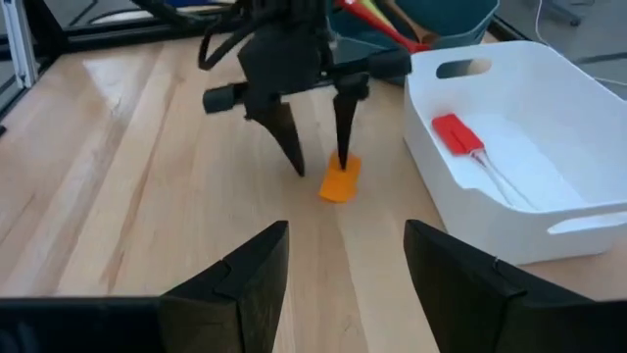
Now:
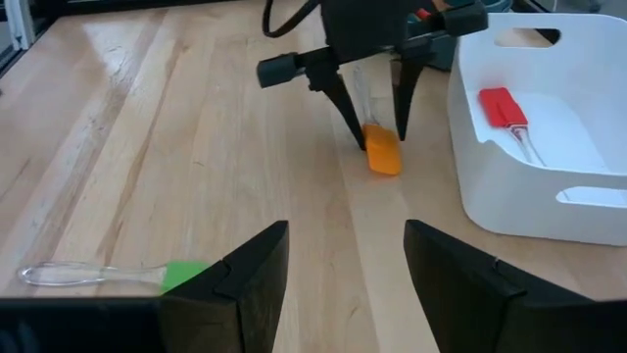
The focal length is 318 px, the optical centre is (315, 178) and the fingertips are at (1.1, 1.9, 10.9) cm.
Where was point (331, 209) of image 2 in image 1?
[323, 230]
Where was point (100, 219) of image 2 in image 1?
[103, 247]
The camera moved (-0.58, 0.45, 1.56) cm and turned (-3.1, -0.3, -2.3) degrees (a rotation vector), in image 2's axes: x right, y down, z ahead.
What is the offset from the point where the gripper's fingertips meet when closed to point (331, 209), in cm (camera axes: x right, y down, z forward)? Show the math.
Same point in image 1: (323, 230)
Lens distortion: small
Corrected for the turn = (323, 230) rotated by (3.1, 0.3, 2.3) degrees = (323, 213)
Disparity in x = 323 - 331 = -8 px, too small to triangulate
Depth by eye ~ 25.8 cm
Right of the camera = (x - centre x) * depth / focal length = (331 - 315) * 25.8 / 318 = 1.3 cm
Down from the camera = (y - centre y) * depth / focal length = (209 - 178) * 25.8 / 318 = 2.5 cm
From the fingertips = (right, down, depth) - fingertips = (1.3, 2.5, 25.8) - (1.1, 1.9, 10.9) = (0.2, 0.6, 14.9) cm
Would the fingertips close on that exact spot? no
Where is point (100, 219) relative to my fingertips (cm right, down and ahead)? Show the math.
Same point in image 1: (103, 247)
Lens distortion: small
Corrected for the turn = (103, 247) rotated by (3.1, 0.3, 2.3) degrees = (105, 221)
Disparity in x = 105 - 100 = 5 px, too small to triangulate
Depth by eye ~ 26.3 cm
Right of the camera ~ -18.1 cm
Down from the camera ~ 3.4 cm
From the fingertips = (right, down, depth) - fingertips = (-18.1, 3.4, 26.3) - (1.1, 1.9, 10.9) = (-19.2, 1.5, 15.4) cm
Would the fingertips close on that exact spot? no
